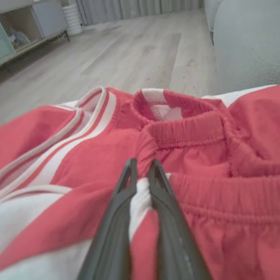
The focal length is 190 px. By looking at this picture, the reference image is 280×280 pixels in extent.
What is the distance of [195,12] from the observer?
107.56 inches

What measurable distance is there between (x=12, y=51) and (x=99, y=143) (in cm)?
212.3

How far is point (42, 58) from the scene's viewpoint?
2.121m

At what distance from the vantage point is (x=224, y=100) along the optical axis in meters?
0.168

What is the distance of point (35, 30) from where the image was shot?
6.816ft

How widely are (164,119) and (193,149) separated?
43 millimetres

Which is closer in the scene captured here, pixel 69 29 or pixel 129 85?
pixel 129 85

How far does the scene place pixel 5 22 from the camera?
6.624 ft

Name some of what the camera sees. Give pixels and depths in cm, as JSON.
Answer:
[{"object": "garment", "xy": [255, 156], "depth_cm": 10.5}]

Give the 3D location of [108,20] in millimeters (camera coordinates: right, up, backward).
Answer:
(-527, 2024, -3267)

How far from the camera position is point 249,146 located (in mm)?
122

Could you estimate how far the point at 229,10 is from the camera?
0.883m

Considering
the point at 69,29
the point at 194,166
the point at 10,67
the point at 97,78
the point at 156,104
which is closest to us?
the point at 194,166

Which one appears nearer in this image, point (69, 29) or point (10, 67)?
point (10, 67)

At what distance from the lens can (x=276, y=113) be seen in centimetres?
12.7

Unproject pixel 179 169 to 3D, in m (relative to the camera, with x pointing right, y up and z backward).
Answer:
(0.026, -0.020, -0.123)

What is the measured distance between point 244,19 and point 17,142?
0.788 m

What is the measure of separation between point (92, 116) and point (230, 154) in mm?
122
